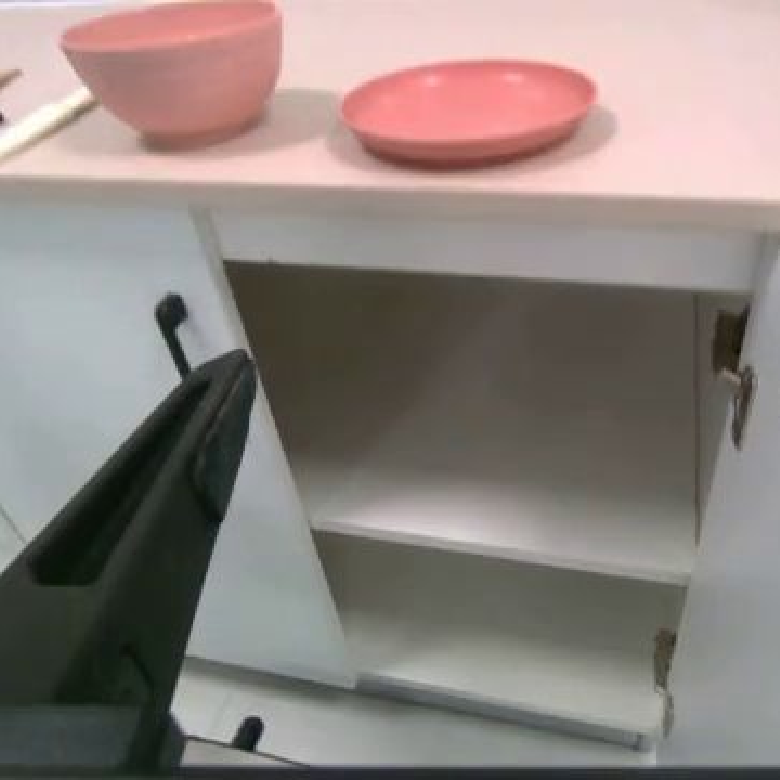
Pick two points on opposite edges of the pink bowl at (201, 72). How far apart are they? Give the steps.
Actual size ≈ 12.2 cm
Endpoints: (83, 81), (278, 67)
Size in pixels = sqrt((278 - 83)^2 + (81 - 67)^2) = 196 px
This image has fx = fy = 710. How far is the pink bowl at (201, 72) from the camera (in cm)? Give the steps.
Distance from the camera = focal length * actual size / size in pixels = 710 * 12.2 / 196 = 44.2 cm
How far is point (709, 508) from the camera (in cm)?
54.3
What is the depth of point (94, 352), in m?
0.586
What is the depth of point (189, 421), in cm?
10.5
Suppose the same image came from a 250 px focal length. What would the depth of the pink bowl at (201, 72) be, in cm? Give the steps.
Distance from the camera = focal length * actual size / size in pixels = 250 * 12.2 / 196 = 15.6 cm
